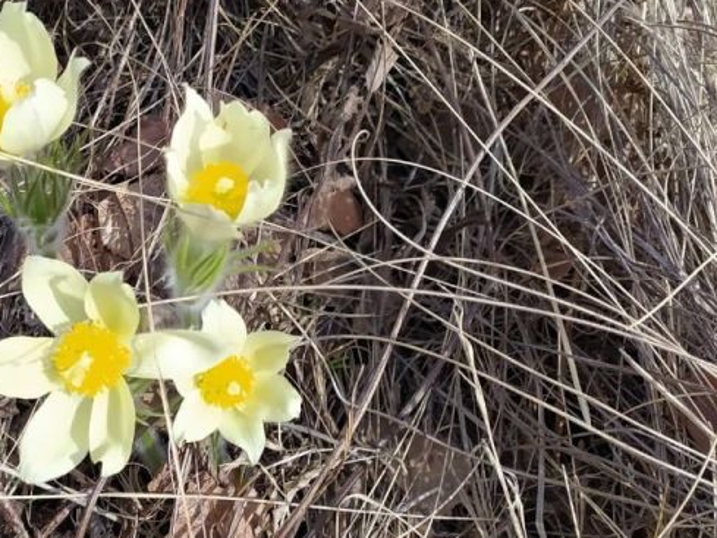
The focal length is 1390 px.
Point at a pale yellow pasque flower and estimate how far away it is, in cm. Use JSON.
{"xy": [71, 370], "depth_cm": 38.8}
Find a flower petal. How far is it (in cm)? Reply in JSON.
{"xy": [186, 142], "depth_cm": 40.3}
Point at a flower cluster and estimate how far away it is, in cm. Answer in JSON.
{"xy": [104, 308], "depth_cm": 38.9}
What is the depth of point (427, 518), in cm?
45.8
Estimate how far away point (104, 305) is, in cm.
38.8
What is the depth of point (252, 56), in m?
0.560
